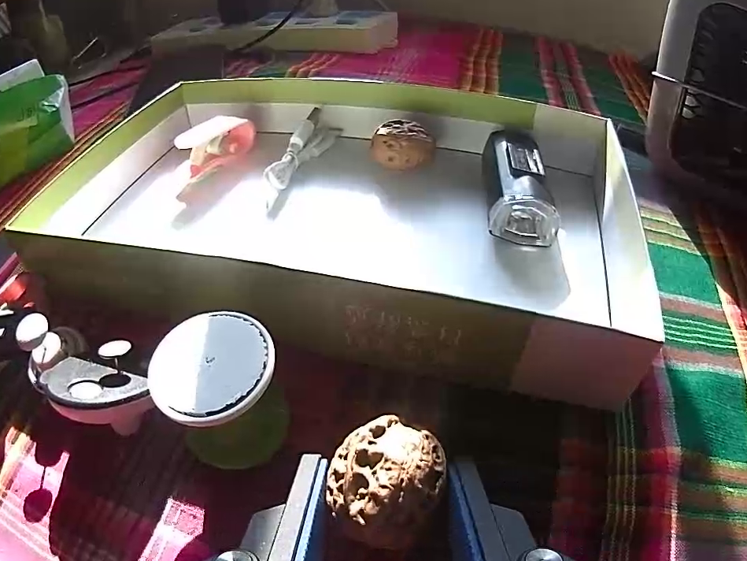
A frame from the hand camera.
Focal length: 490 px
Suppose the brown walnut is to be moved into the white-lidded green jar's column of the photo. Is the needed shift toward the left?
yes
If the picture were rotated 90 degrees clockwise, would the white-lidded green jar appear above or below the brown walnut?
above
